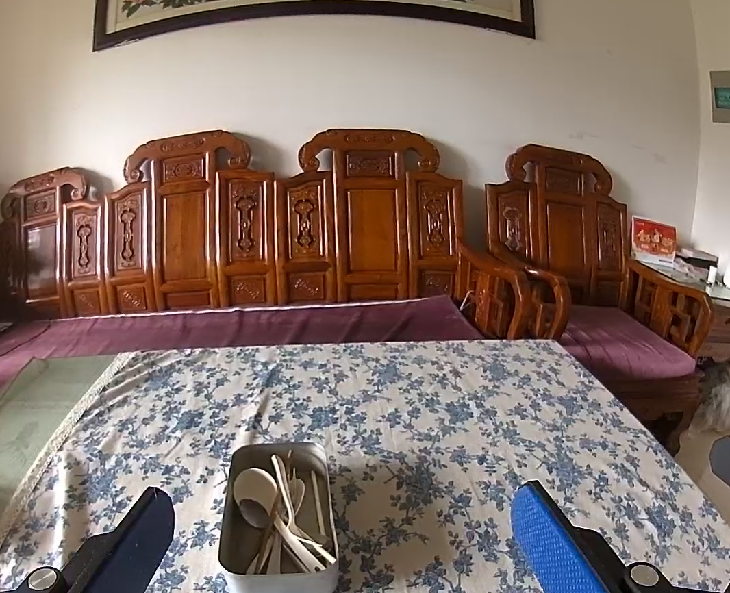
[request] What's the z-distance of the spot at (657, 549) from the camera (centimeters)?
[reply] approx. 37.5cm
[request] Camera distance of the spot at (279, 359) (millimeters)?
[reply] approx. 865mm
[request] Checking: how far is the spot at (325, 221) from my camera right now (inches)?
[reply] approx. 61.1in
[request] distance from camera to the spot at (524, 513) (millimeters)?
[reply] approx. 100mm
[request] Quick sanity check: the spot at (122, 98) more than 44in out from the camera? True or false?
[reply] true
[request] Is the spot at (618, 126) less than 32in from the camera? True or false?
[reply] false
